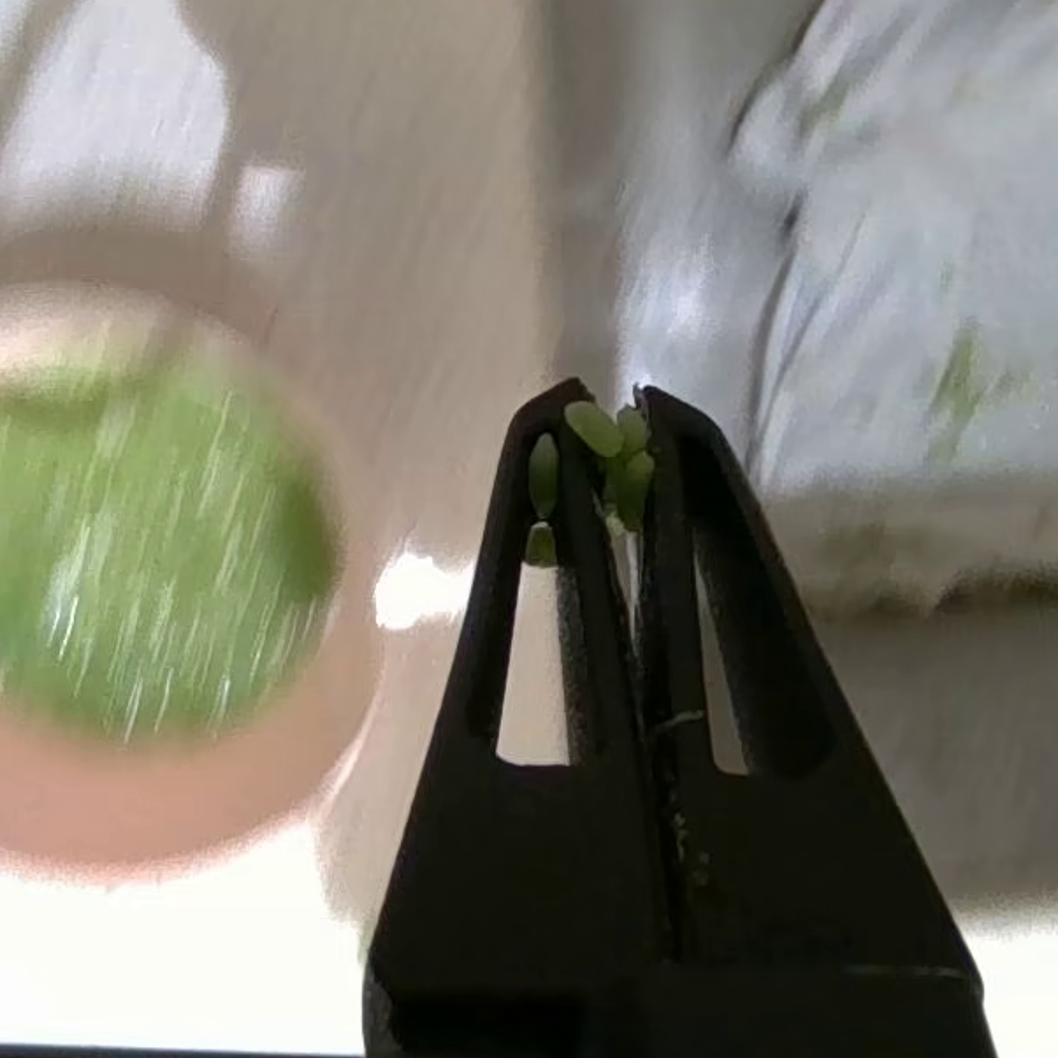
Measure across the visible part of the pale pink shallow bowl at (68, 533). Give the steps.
Real size ≈ 13.4 cm
Edges: (55, 289), (88, 873)
Size in pixels = √((88 − 55)² + (873 − 289)²) = 585 px
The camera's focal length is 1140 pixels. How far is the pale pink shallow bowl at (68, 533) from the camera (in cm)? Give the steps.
Distance = focal length × real size / size in pixels = 1140 × 13.4 / 585 = 26.1 cm
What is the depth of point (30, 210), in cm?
25.0
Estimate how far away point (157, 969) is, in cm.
30.2
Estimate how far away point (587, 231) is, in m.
0.488
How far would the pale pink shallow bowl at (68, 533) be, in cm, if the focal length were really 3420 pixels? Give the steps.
Distance = focal length × real size / size in pixels = 3420 × 13.4 / 585 = 78.3 cm
